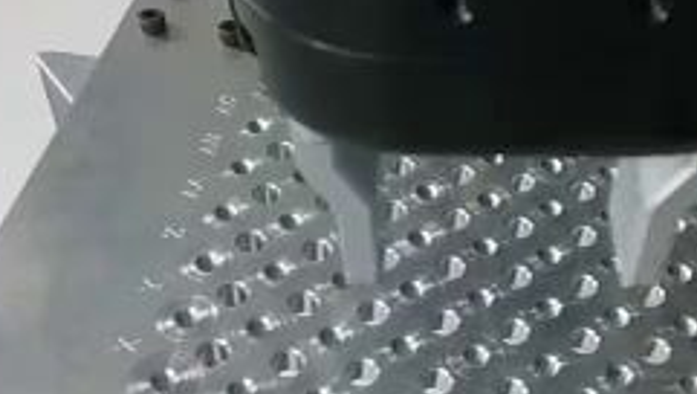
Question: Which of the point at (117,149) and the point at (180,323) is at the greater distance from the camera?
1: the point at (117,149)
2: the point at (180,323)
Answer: 1: the point at (117,149)

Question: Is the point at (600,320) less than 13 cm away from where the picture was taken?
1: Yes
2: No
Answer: 2: No

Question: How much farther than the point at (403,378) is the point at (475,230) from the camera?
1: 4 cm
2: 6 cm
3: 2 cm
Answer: 1: 4 cm

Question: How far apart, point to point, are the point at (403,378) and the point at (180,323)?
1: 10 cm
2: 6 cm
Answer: 2: 6 cm

